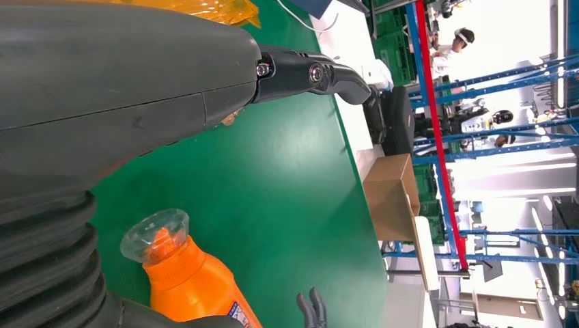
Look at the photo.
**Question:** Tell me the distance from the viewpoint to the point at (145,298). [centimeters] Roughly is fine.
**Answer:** 29 centimeters

